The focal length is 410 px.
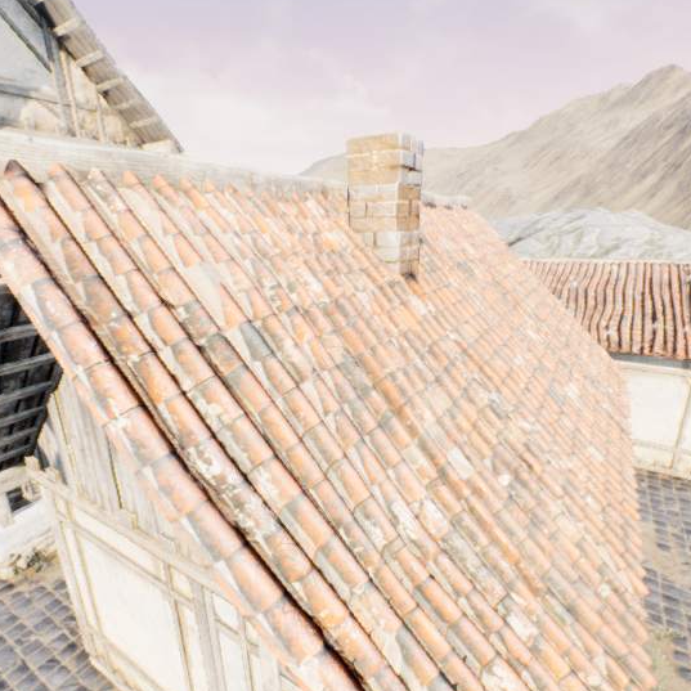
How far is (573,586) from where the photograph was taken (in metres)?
2.63

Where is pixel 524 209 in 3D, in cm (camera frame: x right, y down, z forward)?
(3002, -2284, 7000)

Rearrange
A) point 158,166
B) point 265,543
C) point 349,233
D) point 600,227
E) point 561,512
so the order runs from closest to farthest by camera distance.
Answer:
point 265,543 < point 158,166 < point 561,512 < point 349,233 < point 600,227

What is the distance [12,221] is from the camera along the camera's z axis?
5.57 ft

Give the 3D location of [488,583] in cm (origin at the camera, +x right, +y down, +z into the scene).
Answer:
(74, 124, 211)

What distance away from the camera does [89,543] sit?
4.55 m

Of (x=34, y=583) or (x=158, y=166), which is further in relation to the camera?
(x=34, y=583)

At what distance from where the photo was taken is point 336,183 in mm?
4139

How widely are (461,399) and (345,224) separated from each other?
1.88 m

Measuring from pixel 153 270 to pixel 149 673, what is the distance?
5.03m

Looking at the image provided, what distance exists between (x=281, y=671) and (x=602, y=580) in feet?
7.99

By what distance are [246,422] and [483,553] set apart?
153cm

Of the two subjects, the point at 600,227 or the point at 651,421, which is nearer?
the point at 651,421

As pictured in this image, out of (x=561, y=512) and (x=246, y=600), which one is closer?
(x=246, y=600)

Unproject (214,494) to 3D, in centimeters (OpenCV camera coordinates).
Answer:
(-50, 57, 156)

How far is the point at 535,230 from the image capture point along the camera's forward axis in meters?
23.0

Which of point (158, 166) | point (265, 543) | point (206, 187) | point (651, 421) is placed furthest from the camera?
point (651, 421)

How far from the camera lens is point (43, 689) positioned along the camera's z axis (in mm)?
5180

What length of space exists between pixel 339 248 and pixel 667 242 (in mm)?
25377

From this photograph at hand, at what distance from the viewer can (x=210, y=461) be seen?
161 centimetres

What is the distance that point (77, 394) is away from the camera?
3519mm

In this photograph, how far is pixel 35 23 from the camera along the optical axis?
6.51 m

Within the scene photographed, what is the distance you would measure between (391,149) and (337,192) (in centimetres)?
77
